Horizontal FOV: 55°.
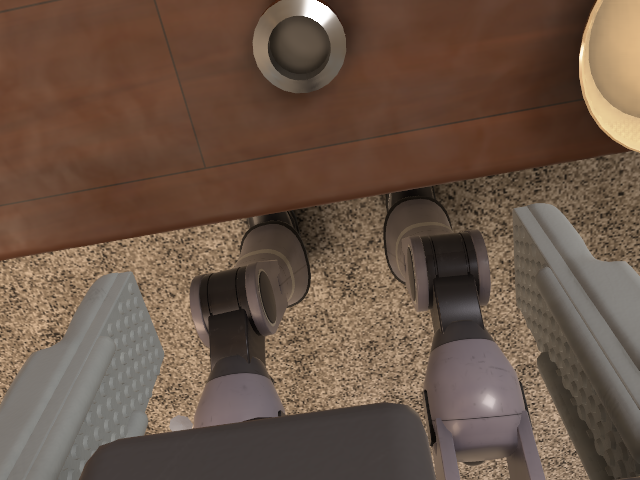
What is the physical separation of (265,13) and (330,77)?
5.7 centimetres

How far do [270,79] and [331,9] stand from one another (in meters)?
0.06

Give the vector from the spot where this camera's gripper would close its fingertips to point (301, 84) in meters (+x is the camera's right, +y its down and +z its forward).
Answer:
(-0.014, -0.113, 0.241)

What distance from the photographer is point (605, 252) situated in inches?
53.12

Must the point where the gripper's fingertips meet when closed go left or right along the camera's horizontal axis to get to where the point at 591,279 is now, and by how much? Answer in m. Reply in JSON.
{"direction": "right", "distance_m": 0.049}

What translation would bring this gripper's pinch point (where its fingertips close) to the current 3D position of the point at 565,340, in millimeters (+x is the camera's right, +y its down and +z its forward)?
(46, 8, -38)

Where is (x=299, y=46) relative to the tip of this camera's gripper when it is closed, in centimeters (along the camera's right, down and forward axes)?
(-1.5, -13.9, 24.4)

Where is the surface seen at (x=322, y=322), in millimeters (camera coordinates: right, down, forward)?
(6, 194, 1441)

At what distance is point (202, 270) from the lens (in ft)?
4.50

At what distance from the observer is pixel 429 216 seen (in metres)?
1.11

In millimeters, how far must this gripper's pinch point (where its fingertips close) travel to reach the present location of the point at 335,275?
1223

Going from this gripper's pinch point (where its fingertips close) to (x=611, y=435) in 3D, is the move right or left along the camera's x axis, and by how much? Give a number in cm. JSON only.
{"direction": "right", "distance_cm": 4.6}

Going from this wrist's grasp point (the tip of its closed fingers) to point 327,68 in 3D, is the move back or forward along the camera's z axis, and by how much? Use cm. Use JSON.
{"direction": "forward", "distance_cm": 23.5}

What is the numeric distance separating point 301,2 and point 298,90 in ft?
0.18

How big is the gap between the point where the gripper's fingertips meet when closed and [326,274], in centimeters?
122.1

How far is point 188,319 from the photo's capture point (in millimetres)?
1437

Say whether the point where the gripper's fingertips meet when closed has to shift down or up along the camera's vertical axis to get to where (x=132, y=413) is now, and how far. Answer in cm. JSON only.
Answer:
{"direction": "down", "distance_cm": 2.8}

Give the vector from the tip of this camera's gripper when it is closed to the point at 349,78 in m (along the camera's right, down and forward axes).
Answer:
(0.018, -0.122, 0.260)

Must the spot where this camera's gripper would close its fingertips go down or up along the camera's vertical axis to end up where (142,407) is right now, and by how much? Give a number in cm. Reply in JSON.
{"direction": "down", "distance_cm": 2.9}

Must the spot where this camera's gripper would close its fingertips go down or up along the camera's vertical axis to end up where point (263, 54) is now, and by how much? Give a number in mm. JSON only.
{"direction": "up", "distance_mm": 130}
